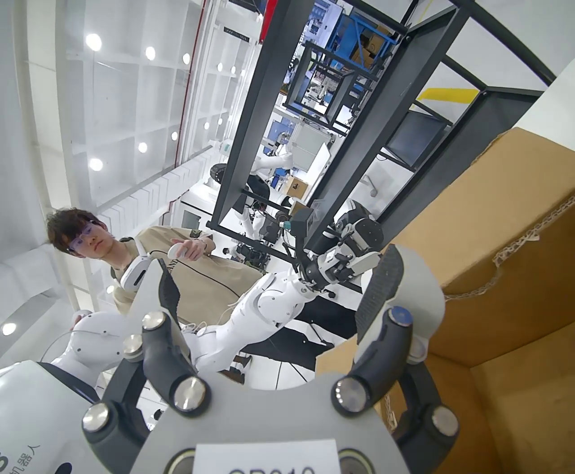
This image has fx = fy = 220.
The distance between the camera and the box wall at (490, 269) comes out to 16.6 cm.
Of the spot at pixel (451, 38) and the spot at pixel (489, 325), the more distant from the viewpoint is the spot at pixel (451, 38).
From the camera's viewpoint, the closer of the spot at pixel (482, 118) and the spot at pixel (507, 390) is the spot at pixel (507, 390).
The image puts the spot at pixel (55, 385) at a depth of 32.9 cm.
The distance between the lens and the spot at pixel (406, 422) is 6.7 cm.
